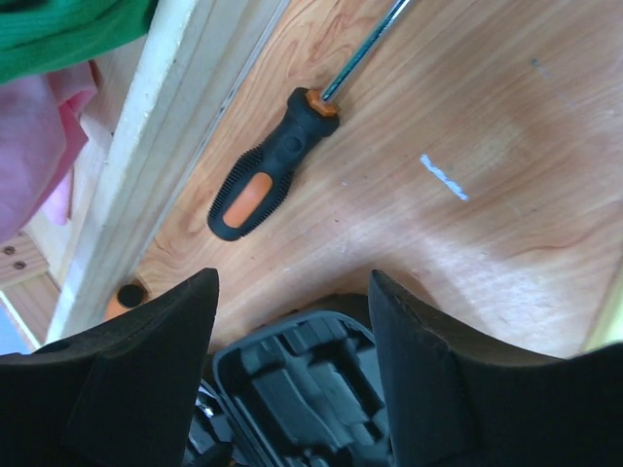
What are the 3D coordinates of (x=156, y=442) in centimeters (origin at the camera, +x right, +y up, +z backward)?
(-3.6, -5.0, -8.8)

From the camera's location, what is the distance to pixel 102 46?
135mm

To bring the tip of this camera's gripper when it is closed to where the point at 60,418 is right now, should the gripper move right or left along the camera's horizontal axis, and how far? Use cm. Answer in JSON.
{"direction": "left", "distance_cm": 3.1}

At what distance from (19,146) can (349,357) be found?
0.697 feet

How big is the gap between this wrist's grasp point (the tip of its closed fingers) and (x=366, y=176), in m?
0.064

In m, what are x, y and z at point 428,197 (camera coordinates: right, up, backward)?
(0.052, 0.015, -0.165)

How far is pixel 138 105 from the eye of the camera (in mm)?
170

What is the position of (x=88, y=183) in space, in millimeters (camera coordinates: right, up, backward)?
(-185, 40, -315)

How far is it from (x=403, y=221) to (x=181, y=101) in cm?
11.8

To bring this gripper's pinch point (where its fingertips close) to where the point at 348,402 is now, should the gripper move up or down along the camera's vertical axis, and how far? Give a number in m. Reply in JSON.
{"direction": "down", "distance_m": 0.072}

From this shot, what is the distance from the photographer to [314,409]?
23.6 cm

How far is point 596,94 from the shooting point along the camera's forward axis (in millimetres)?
123

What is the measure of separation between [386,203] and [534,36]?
0.084 metres

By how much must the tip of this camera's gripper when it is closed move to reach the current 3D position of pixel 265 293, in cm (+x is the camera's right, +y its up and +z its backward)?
(-2.2, -2.1, -9.7)

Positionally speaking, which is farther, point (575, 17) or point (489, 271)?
point (489, 271)

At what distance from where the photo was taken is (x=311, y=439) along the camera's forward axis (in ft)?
0.801

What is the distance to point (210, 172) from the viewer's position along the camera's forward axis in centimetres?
23.7

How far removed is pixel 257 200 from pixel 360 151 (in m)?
0.055

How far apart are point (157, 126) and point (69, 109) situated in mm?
112

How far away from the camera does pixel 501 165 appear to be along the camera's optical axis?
14.5 centimetres

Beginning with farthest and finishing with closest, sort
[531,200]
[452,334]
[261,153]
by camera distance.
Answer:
[261,153] > [531,200] > [452,334]

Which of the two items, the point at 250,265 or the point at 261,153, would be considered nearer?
the point at 261,153

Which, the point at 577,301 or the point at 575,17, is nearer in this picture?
the point at 575,17

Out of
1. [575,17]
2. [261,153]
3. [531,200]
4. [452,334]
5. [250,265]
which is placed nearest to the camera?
[452,334]

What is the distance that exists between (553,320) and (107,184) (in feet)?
0.743

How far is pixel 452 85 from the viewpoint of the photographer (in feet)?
0.477

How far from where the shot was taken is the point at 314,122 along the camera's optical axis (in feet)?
0.524
